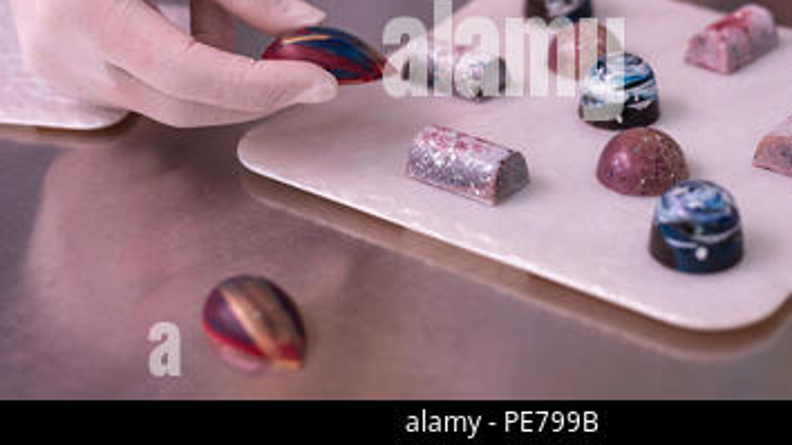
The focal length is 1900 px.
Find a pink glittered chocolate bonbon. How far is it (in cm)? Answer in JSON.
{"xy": [466, 164], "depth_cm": 57.8}
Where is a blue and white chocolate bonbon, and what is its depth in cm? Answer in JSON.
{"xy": [696, 229], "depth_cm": 54.0}
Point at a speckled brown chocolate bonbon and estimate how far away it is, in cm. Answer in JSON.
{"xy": [640, 164], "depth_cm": 57.6}
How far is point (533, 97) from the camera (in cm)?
63.9
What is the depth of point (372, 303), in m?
0.548
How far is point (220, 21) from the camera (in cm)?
63.4
